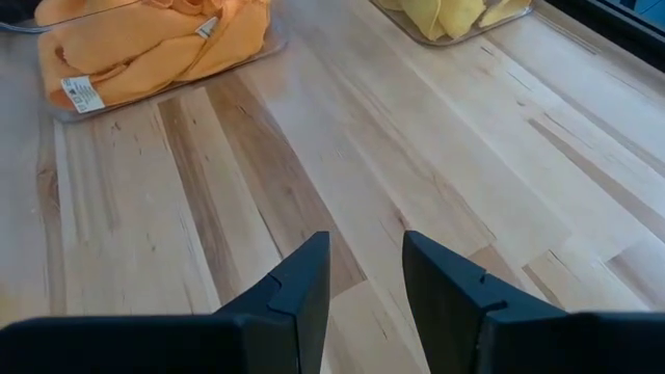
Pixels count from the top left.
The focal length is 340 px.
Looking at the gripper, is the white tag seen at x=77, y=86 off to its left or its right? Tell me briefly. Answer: Should be left.
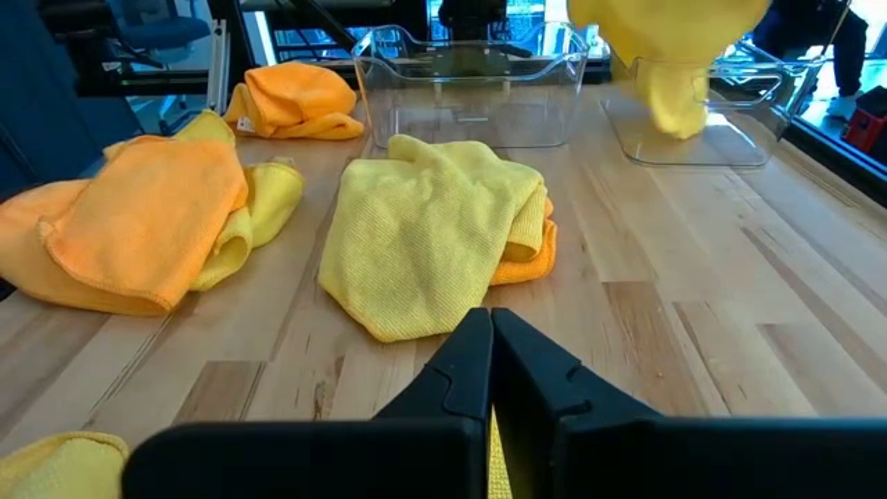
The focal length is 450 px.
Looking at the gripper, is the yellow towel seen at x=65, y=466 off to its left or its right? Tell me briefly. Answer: Should be left.
